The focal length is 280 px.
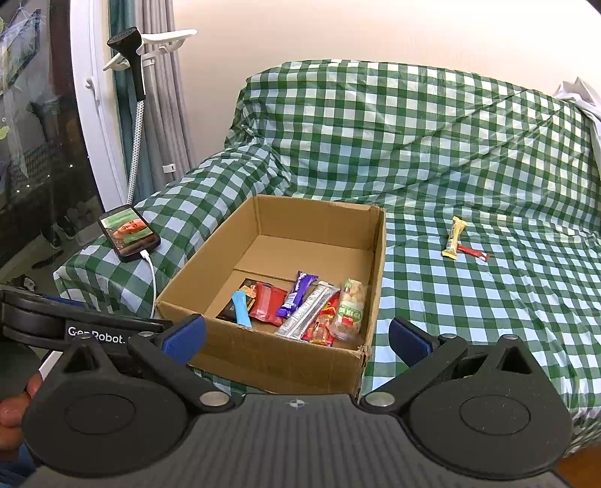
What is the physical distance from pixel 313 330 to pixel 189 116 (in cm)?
109.0

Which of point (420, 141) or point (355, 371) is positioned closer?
point (355, 371)

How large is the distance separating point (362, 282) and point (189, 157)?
99.2cm

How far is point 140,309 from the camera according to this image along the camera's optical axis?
0.36 metres

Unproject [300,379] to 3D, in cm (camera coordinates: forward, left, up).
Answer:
(32.1, -0.2, -15.8)

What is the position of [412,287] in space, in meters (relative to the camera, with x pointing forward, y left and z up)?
(0.525, -0.226, -0.072)

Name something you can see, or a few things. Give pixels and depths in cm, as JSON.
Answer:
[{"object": "garment steamer", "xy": [132, 49], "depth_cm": 56.5}, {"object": "small red stick", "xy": [472, 252], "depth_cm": 59.0}, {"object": "open cardboard box", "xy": [271, 360], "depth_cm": 31.8}, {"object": "yellow bar", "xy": [453, 237], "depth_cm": 59.9}, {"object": "phone", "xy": [129, 233], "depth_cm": 41.1}]

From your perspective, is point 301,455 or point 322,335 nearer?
point 301,455

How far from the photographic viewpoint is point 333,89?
73.3cm

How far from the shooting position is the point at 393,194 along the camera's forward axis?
76.8 cm

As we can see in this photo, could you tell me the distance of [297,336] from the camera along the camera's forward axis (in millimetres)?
386

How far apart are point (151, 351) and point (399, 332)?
0.10 metres

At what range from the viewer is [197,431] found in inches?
1.74

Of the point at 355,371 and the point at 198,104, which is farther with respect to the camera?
the point at 198,104

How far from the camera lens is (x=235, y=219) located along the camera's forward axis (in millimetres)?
535

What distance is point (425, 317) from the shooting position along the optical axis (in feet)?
1.49

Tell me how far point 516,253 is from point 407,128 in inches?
18.17

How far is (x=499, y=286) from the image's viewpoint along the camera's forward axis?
19.44 inches
